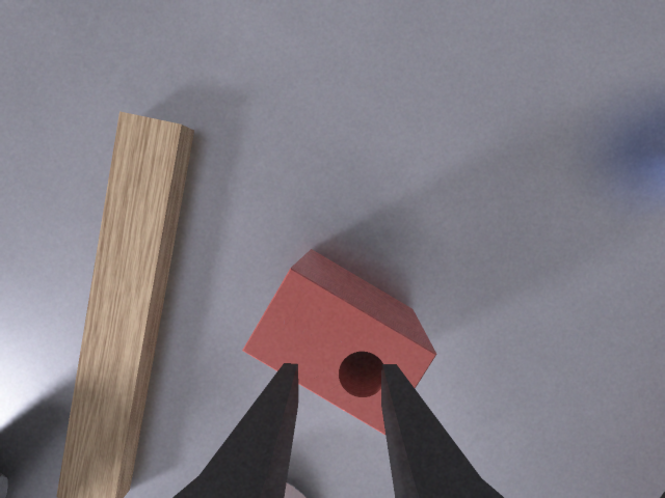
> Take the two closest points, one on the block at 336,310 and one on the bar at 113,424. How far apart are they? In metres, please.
About 0.061 m.
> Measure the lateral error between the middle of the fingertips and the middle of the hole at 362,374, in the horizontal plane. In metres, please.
About 0.012 m.
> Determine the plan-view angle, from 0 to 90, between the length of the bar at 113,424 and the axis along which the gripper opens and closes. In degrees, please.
About 78°.
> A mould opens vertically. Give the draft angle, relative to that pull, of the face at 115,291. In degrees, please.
About 90°.
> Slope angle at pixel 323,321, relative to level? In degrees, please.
About 0°.
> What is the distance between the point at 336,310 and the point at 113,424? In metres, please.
About 0.153 m.
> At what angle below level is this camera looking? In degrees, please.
About 84°.
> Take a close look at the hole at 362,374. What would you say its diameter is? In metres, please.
About 0.018 m.
